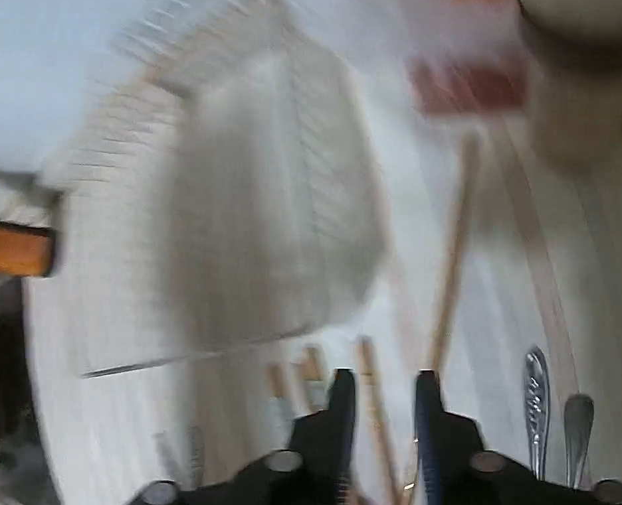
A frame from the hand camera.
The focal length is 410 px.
Q1. Depth estimate for the spot at pixel (288, 143), please.
A1. 29 centimeters

Q2. Looking at this photo, what's the depth of the spot at pixel (228, 60)?
A2. 32 centimeters

Q3. The spot at pixel (418, 333) and the spot at pixel (175, 367): which of them is farther from the lens?
A3. the spot at pixel (175, 367)

Q4. Need depth of the spot at pixel (540, 388) from the camera.
A4. 18 centimeters

Q5. What's the camera depth reading for the spot at pixel (78, 25)?
A5. 25 centimeters

Q6. Determine whether the spot at pixel (608, 287) is located at a distance greater than 8 centimeters from the camera. Answer yes or no.
A6. yes

Q7. What distance separates the spot at pixel (540, 388) from the spot at pixel (175, 367)?
A7. 27 centimeters

